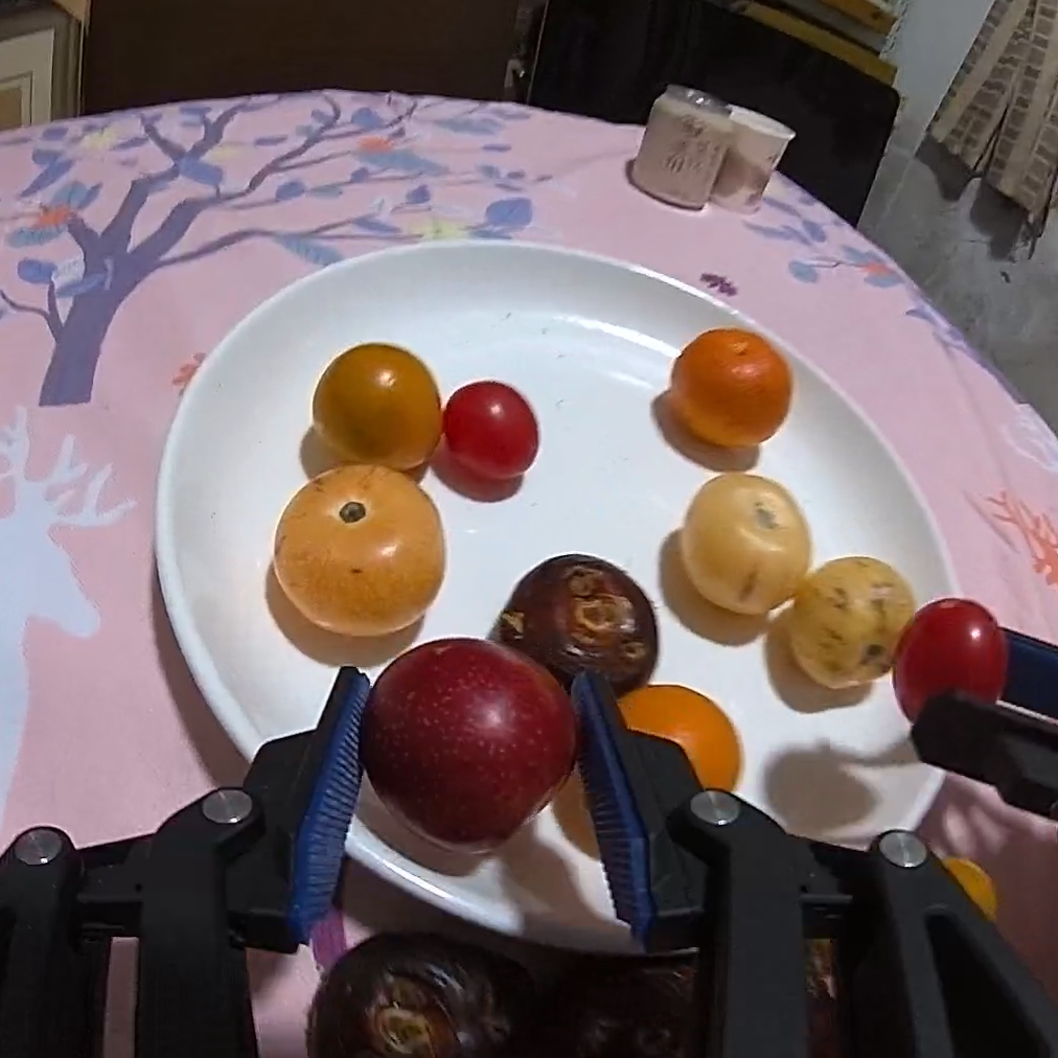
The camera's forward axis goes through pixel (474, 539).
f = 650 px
- In the camera's frame, with x right, y down, z forward, what is the (x, y, z) position of the red apple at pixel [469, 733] in centimeters?
= (0.0, 3.1, 9.5)
